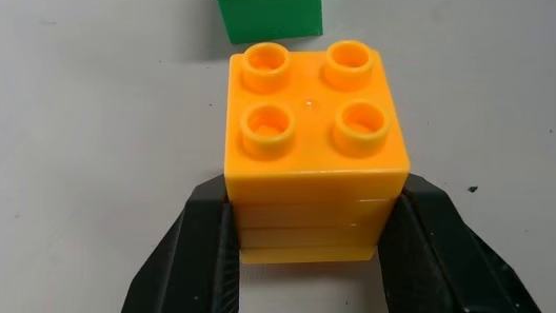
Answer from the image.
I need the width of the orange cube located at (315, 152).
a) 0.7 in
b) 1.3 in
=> b)
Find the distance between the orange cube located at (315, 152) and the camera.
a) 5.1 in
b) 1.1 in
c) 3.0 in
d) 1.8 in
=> c)
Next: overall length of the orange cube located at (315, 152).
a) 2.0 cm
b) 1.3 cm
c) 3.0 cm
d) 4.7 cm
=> d)
